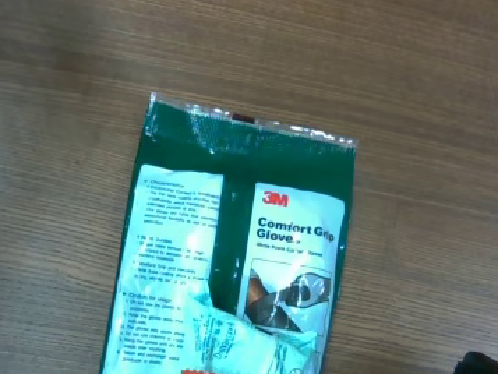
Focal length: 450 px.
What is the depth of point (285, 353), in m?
0.229
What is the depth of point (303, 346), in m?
0.256
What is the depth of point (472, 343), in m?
0.295
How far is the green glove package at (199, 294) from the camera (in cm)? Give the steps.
Physical span ≈ 12.5 cm
Opposite edges: (117, 281), (329, 317)
Span in pixels = √((329 − 117)² + (317 − 281)²) = 215 px
Distance = focal length × physical span ÷ span in pixels = 450 × 12.5 ÷ 215 = 26.2 cm
